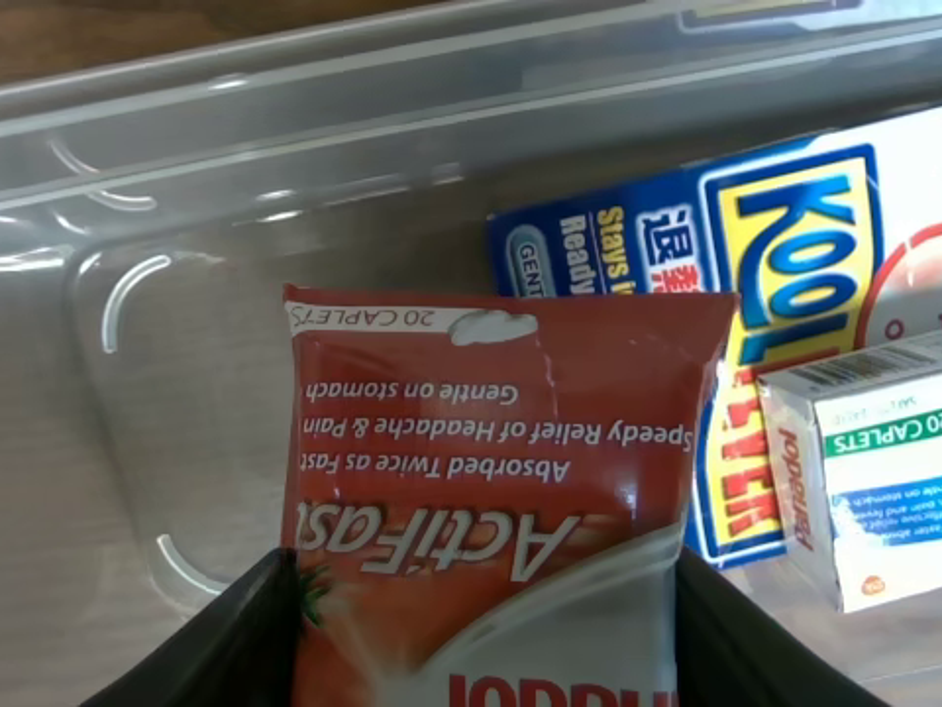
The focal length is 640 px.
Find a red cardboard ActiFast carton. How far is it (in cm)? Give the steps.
Location: (497, 452)
Edges: (286, 497), (688, 503)
Apparent span = sqrt((688 - 286)^2 + (503 - 497)^2) = 402 px
Real span ≈ 5.2 cm
Depth = focal length * real span / apparent span = 640 * 5.2 / 402 = 8.3 cm
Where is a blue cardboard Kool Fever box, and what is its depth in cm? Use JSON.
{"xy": [811, 234], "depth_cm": 14.1}
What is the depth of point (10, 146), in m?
0.16
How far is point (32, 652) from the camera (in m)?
0.19
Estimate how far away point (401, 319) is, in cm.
8.9
